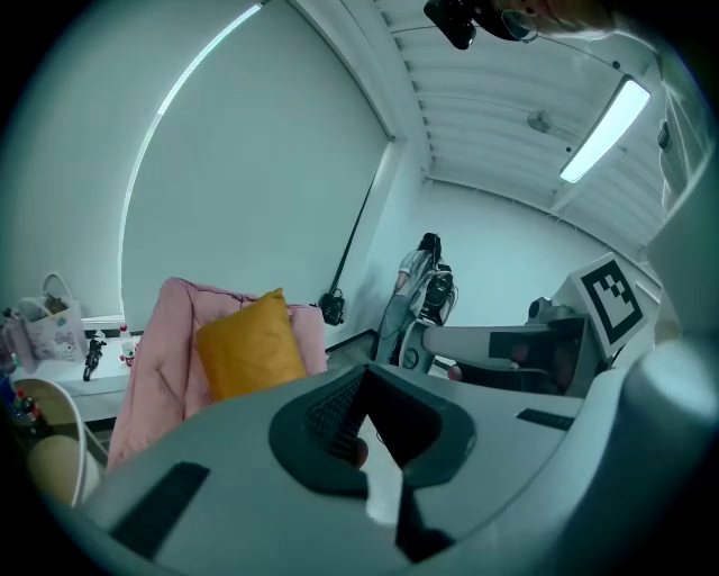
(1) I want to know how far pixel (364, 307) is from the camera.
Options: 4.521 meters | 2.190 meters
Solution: 2.190 meters
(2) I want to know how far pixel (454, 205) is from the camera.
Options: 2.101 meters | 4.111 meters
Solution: 2.101 meters
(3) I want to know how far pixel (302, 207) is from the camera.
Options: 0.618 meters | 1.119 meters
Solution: 1.119 meters
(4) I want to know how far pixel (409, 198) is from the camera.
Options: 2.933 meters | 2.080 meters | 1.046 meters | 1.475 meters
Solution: 2.080 meters
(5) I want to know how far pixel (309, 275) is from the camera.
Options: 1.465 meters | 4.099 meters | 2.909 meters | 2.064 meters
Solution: 1.465 meters
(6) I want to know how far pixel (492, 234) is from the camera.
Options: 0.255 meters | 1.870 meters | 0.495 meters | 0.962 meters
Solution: 1.870 meters
